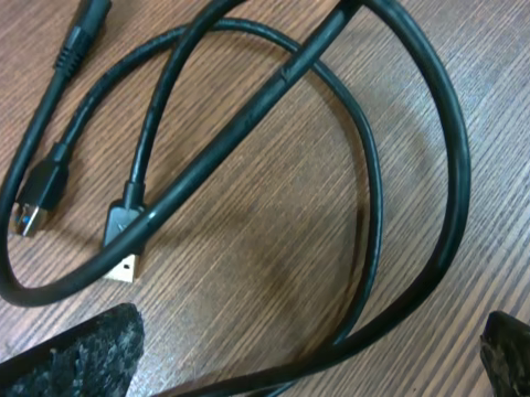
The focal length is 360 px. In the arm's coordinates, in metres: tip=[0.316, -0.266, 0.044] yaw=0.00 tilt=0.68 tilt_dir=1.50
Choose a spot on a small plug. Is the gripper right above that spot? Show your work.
Small plug: pixel (38, 200)
Spot straight below the gripper: (308, 309)
Error right in the image ≈ -0.108 m
Error up in the image ≈ 0.042 m
Image right, in the arm's axes = (cos(yaw), sin(yaw)) = (cos(0.00), sin(0.00)) = (1.000, 0.000)
Image up, in the arm's axes = (-sin(yaw), cos(yaw)) = (0.000, 1.000)
Move = error right * image right + error up * image up = -0.108 * (1.000, 0.000) + 0.042 * (0.000, 1.000) = (-0.108, 0.042) m
Goal = tip + move = (0.316, -0.266) + (-0.108, 0.042) = (0.208, -0.224) m
Distance to move = sqrt((-0.108)^2 + 0.042^2) = 0.116 m
Lined up (within 0.02 m)? 0.116 >= 0.02, so no
